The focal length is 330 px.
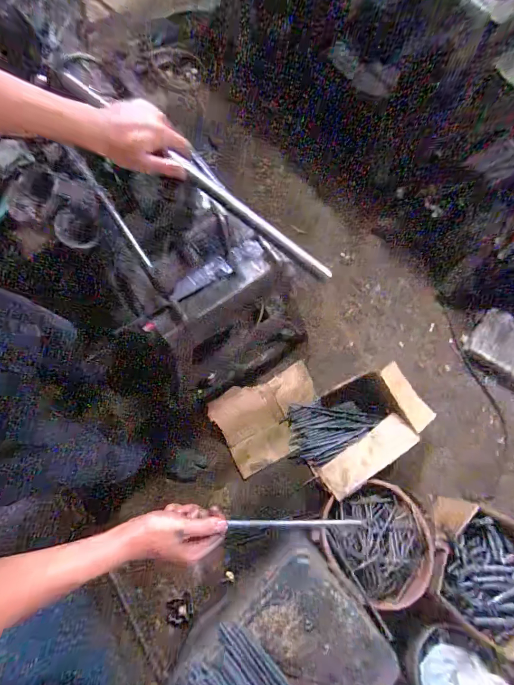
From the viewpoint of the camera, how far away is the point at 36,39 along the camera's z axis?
72.5 centimetres

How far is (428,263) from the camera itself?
4.214ft

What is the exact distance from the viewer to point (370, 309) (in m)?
1.321

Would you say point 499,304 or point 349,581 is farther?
point 499,304

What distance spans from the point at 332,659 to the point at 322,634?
0.152 feet

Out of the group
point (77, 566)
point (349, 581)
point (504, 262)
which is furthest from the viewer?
point (504, 262)

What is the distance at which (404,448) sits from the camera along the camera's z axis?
3.497 feet

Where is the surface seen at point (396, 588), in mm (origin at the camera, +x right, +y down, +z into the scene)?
(388, 683, 922)

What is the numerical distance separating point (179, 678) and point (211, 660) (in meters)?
0.072

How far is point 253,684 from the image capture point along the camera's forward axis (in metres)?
0.718

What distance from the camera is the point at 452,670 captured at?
2.868 ft

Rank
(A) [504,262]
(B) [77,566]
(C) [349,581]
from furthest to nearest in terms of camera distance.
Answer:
(A) [504,262] → (C) [349,581] → (B) [77,566]

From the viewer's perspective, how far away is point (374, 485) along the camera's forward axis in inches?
41.28

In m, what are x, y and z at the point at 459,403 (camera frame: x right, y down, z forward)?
(0.772, 0.231, 1.267)

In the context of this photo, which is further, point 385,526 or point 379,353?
point 379,353

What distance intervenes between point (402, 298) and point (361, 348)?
254mm

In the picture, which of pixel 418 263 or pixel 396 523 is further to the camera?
pixel 418 263

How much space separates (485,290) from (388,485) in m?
0.797

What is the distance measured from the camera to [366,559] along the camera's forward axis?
92.3 cm

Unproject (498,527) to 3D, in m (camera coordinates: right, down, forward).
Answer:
(0.678, 0.521, 0.936)

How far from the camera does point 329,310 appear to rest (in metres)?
1.337

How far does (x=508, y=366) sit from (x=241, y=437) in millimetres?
996

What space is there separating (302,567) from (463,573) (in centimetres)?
44.5
